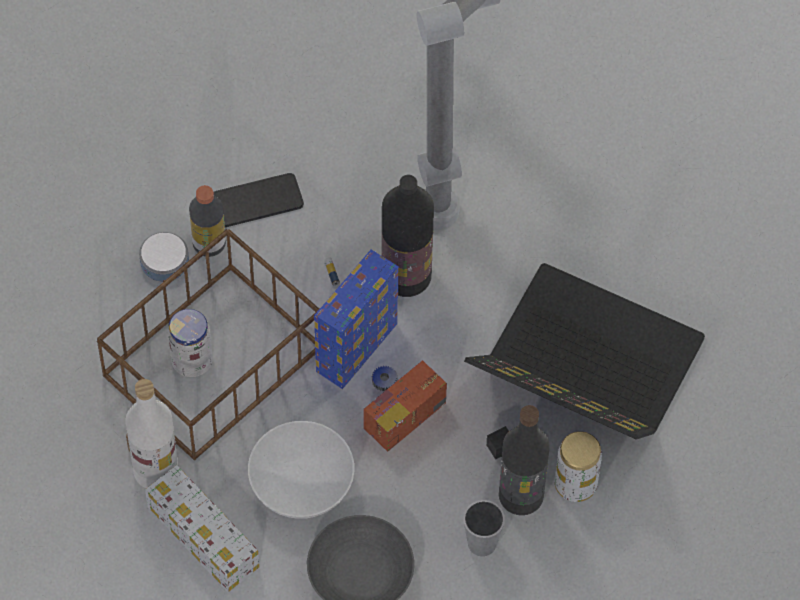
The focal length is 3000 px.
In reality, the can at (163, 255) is 9 centimetres wide.
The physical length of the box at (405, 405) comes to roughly 15 centimetres.
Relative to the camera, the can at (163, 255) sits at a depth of 520 centimetres.
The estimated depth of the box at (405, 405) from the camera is 502 centimetres.
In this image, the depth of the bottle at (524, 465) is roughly 484 centimetres.
